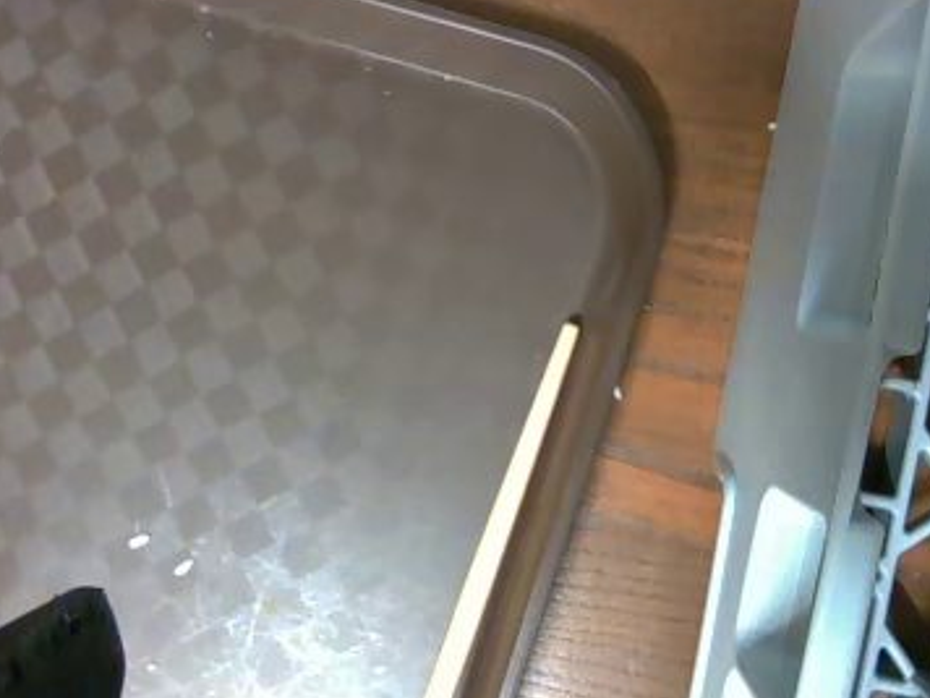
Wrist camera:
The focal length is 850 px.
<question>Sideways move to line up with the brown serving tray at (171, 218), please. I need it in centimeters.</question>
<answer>10.5 left</answer>
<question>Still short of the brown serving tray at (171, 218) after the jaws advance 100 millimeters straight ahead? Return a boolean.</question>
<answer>true</answer>
